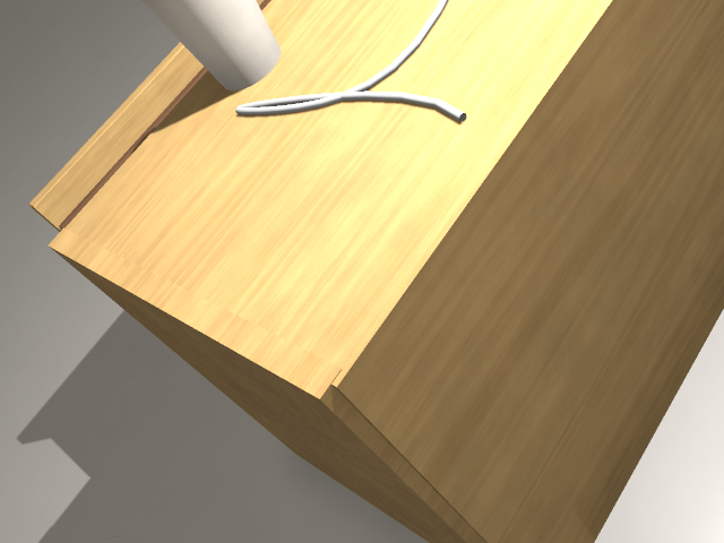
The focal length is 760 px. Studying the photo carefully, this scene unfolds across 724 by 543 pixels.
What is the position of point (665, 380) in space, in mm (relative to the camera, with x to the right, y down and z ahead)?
(230, 83, 578)

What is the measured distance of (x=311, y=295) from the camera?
363mm

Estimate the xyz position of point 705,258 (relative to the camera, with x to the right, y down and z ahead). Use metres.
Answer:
(0.257, -0.010, 0.570)

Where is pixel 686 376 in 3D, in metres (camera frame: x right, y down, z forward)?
(0.257, 0.083, 0.605)

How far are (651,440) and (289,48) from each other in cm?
40.0

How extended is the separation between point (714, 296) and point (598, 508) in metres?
0.193

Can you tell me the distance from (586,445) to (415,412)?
0.196 metres

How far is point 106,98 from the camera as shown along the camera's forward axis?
1.479 m

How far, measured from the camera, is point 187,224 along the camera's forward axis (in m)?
0.451

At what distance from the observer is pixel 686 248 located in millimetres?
540

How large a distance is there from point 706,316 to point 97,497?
0.641 meters

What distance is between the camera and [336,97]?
45.2 cm

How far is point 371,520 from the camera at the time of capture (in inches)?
25.85

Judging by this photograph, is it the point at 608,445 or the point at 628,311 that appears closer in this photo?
the point at 628,311

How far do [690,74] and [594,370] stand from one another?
19.5cm

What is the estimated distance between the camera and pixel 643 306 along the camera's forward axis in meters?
0.515

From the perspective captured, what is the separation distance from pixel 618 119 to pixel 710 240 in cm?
19.3

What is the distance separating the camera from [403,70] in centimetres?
44.3

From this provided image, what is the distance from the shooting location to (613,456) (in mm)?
545
